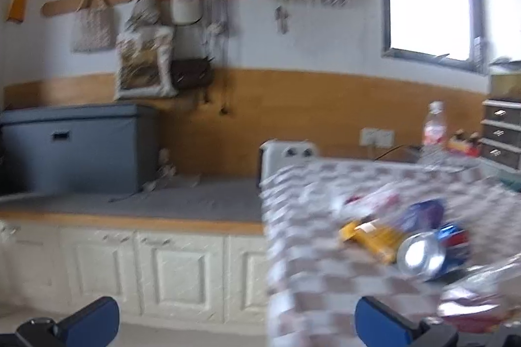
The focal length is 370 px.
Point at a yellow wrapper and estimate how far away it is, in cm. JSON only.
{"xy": [372, 240], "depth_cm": 45.5}
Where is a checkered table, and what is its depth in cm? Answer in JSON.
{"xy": [311, 262], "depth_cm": 43.6}
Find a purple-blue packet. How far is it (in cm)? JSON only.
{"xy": [424, 213], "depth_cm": 46.0}
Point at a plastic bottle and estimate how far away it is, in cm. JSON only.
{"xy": [434, 129], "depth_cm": 90.9}
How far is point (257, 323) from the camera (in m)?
1.426
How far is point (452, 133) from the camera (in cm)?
168.6
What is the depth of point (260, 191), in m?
1.583
